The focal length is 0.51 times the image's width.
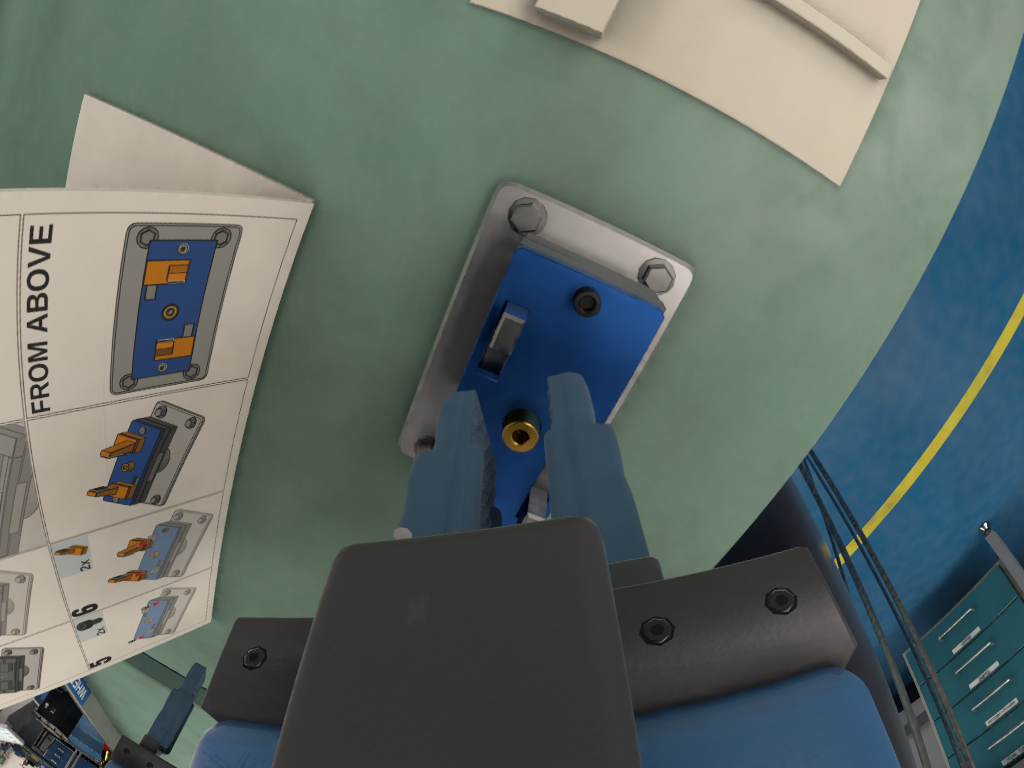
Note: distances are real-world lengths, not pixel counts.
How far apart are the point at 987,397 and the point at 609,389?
1.611 metres

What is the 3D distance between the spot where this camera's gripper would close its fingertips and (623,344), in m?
0.055

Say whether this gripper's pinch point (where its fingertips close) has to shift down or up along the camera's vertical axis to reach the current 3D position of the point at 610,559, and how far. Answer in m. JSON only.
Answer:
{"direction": "down", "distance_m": 0.019}

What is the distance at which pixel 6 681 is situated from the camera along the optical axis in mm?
213

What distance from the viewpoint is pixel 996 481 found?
46.70 inches

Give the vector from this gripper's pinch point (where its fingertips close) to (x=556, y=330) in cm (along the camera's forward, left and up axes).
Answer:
(3.1, -1.4, 3.1)

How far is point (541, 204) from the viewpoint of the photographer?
21.7 cm

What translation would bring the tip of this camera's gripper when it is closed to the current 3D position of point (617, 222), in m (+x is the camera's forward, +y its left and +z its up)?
(0.068, -0.046, 0.085)

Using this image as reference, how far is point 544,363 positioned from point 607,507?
0.337 feet

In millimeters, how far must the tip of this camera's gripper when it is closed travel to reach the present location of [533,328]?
45

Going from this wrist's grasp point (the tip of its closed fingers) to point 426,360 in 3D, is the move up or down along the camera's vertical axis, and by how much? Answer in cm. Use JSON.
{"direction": "up", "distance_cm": 2.4}

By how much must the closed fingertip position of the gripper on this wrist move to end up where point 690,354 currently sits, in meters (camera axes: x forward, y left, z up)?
(0.092, -0.087, 0.026)

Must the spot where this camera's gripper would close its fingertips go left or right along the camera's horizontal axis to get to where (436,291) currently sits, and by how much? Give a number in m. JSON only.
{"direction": "left", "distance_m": 0.039}

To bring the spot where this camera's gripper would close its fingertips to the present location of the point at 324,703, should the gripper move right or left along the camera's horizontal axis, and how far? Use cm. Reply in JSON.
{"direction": "left", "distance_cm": 1.9}

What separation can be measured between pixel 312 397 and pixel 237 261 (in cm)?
9.6

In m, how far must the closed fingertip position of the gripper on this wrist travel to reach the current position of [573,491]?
0.055

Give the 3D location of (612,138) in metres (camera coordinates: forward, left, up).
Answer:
(0.209, -0.044, 0.108)

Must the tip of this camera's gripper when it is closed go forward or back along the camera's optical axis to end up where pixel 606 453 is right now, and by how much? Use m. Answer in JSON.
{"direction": "back", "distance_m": 0.045}

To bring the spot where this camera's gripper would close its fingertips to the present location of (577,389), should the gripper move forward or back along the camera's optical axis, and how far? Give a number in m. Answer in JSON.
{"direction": "back", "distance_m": 0.019}

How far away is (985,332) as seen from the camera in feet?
3.266
